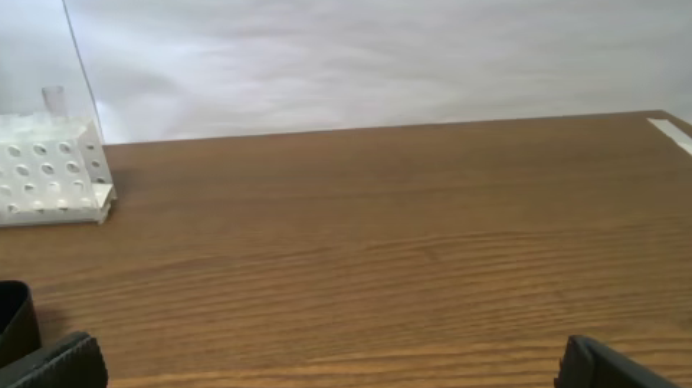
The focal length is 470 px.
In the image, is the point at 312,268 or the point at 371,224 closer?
the point at 312,268

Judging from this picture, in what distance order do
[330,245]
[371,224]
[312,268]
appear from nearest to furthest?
[312,268] < [330,245] < [371,224]

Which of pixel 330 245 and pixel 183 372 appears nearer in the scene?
pixel 183 372

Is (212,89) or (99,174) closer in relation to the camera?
(99,174)

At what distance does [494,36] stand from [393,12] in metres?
0.134

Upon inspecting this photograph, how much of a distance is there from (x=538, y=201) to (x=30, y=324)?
17.51 inches

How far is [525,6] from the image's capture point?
1.932 ft

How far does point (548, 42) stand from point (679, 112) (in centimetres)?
25.2

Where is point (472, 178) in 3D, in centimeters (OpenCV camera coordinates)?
(13.8, -1.6, 51.9)

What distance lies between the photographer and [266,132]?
0.627m

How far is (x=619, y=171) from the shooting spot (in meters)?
0.531

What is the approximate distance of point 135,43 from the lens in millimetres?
551

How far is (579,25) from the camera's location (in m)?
0.611

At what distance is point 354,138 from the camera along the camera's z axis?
611 millimetres

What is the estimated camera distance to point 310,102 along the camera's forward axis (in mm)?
618

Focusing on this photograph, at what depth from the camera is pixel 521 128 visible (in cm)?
63.9

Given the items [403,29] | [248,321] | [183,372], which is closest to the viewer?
[183,372]

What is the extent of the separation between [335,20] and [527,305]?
392 millimetres

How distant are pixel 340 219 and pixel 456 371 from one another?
0.639 ft

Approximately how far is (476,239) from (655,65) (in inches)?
17.26

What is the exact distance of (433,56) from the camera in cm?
60.6

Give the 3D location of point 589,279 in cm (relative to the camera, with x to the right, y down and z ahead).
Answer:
(19.3, 6.8, 37.4)

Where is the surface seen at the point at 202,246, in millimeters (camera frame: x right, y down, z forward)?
(-129, 47, 413)
